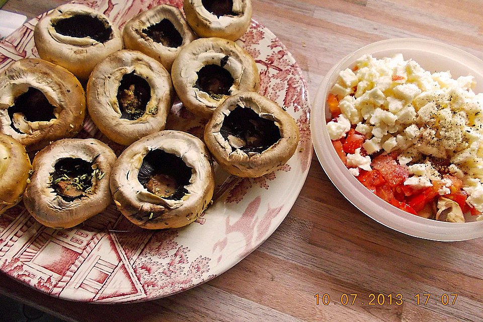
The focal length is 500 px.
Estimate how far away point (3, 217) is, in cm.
32.6
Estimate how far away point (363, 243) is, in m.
0.35
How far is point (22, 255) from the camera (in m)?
0.31
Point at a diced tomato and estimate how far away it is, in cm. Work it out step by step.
Pixel: (391, 170)
Edge pixels: (374, 158), (405, 180)
Size in the image = √((405 - 374)² + (180 - 158)²) = 38 px
Actual size ≈ 2.6 cm
Depth = focal length · actual size / size in the image = 500 · 2.6 / 38 = 34.2 cm
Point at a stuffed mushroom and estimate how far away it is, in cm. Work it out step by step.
Pixel: (163, 180)
Edge pixels: (116, 205), (209, 156)
Size in the image = √((209 - 116)² + (205 - 156)²) = 105 px
Actual size ≈ 6.6 cm
Depth = focal length · actual size / size in the image = 500 · 6.6 / 105 = 31.4 cm
